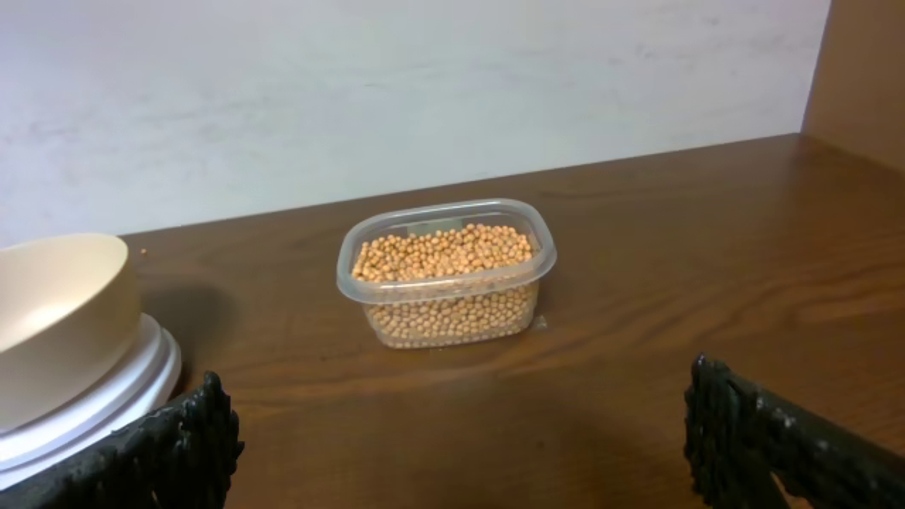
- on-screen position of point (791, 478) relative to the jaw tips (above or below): below
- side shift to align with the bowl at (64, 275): left 30.8 cm
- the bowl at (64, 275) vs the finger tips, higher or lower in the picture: higher
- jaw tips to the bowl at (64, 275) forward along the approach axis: 24.8 cm
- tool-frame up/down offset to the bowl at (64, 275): down 9.6 cm
